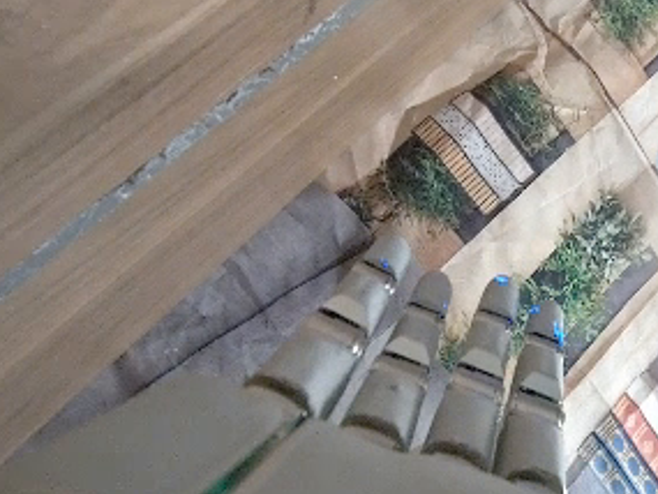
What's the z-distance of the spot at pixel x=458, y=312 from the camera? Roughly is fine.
Approximately 0.52 m
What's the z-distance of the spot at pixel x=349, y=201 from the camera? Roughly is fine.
Approximately 0.56 m
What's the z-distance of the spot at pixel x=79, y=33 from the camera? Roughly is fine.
Approximately 0.19 m
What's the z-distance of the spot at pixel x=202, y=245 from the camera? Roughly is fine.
Approximately 0.44 m
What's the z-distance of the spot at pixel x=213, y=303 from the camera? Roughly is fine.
Approximately 0.53 m
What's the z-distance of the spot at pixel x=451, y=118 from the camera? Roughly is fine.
Approximately 0.59 m
